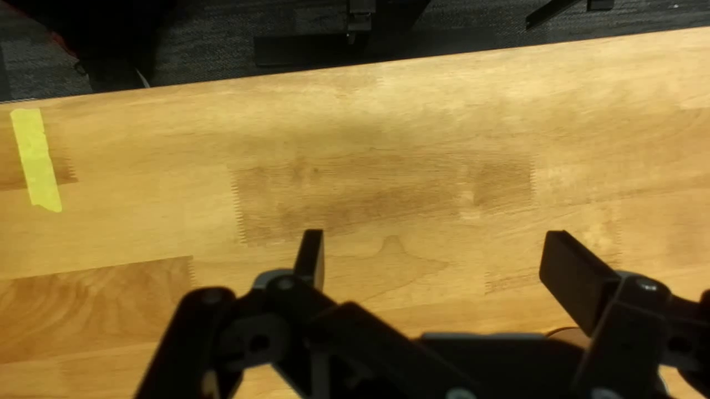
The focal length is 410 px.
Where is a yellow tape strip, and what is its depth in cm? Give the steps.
Location: (36, 161)
Endpoints: (24, 108), (47, 209)
Apparent size = √((47 - 24)² + (209 - 108)²) = 104 px
Physical size ≈ 8.8 cm
Depth = focal length × physical size / apparent size = 410 × 8.8 / 104 = 34.7 cm
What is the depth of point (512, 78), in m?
0.36
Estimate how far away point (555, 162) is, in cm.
37.2
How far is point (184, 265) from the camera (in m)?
0.37
